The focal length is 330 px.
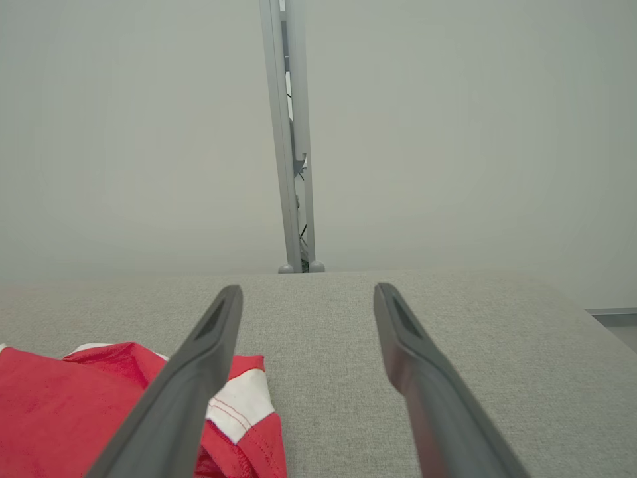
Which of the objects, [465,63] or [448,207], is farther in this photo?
[448,207]

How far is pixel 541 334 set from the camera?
1.181ft

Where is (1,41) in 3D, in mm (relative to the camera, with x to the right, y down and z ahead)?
(-614, -386, 606)

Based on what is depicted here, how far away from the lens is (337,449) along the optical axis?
232mm

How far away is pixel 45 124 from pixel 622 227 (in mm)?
1306

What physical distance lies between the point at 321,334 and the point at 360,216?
457mm

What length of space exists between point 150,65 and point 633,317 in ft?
4.351

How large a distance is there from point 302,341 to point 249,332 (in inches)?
2.49

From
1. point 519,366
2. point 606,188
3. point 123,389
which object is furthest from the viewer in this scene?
point 606,188

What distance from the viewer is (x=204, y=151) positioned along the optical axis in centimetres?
70.6

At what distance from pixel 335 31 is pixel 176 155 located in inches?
15.75

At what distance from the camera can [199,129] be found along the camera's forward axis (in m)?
0.689

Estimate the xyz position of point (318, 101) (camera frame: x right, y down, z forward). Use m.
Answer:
(-0.001, -0.274, 0.681)

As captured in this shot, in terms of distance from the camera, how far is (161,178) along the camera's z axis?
0.723 metres

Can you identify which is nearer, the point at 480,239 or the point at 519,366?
the point at 519,366

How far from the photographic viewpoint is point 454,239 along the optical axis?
0.793m

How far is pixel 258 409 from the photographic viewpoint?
209mm

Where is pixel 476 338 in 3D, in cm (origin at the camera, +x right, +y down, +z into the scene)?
(16.8, 10.7, 34.8)

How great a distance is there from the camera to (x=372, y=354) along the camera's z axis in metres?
0.323

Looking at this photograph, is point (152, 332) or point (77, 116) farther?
point (77, 116)

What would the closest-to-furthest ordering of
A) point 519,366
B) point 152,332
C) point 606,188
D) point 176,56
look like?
1. point 519,366
2. point 152,332
3. point 176,56
4. point 606,188

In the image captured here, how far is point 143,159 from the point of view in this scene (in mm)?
706
